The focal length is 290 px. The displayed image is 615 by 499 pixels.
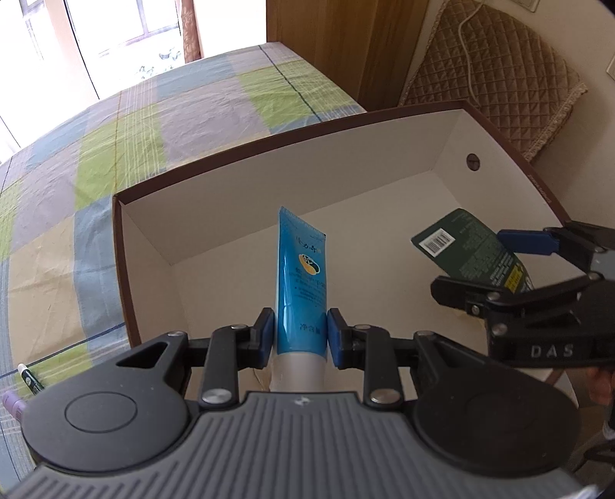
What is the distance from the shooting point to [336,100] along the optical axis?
1.333 feet

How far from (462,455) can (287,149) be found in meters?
0.208

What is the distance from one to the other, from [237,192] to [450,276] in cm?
16.9

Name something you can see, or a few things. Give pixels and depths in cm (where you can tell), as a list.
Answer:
- glossy blue plastic tube [301,276]: 16.5 cm
- small pen [30,379]
- open brown-rimmed white cardboard box [346,127]: 21.5 cm
- checked bedsheet [115,154]: 34.2 cm

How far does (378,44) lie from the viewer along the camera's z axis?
0.643 meters

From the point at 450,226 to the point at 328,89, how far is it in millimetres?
342

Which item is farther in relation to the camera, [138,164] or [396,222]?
[138,164]

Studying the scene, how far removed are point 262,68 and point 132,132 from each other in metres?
0.259

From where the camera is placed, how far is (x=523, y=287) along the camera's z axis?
165 millimetres

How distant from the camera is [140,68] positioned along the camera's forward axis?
5.947ft

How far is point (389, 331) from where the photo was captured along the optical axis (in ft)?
0.811

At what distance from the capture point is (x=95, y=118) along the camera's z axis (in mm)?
387

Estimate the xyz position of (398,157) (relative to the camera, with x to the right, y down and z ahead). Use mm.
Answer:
(102, -93, 283)

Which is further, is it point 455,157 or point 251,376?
point 455,157

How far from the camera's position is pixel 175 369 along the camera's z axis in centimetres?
7.5

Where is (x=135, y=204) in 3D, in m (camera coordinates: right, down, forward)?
(-0.120, -0.030, 0.181)

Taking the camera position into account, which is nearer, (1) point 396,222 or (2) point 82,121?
(1) point 396,222

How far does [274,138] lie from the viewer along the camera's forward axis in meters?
0.198
